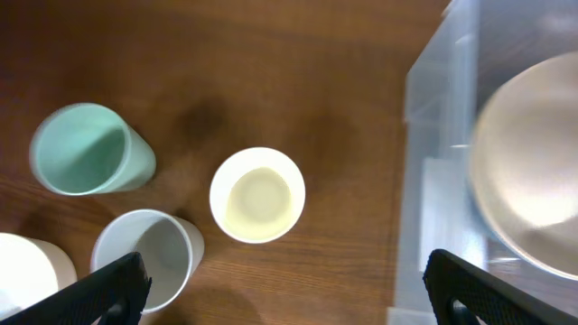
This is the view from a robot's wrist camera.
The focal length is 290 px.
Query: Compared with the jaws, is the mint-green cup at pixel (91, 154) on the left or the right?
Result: left
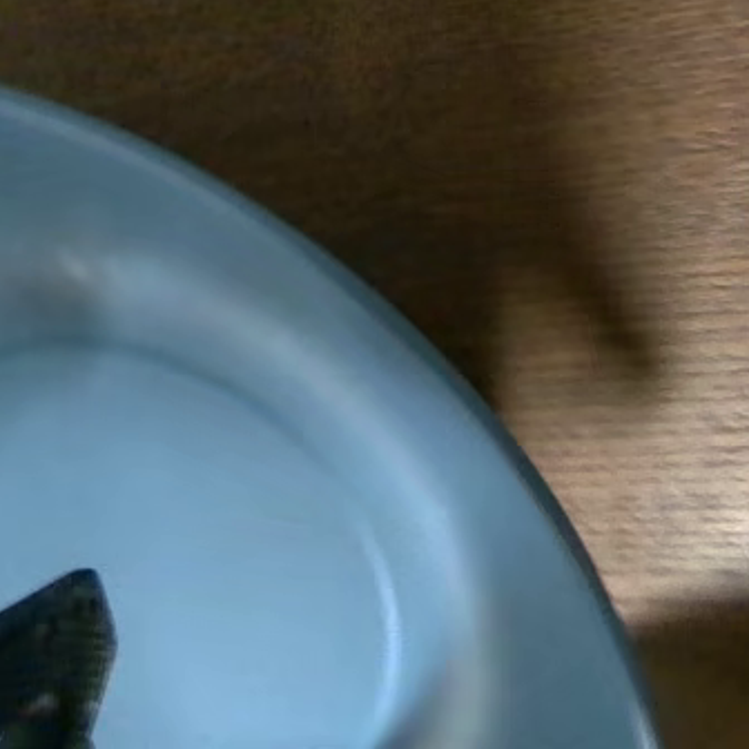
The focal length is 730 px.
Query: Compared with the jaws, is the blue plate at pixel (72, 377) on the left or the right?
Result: left
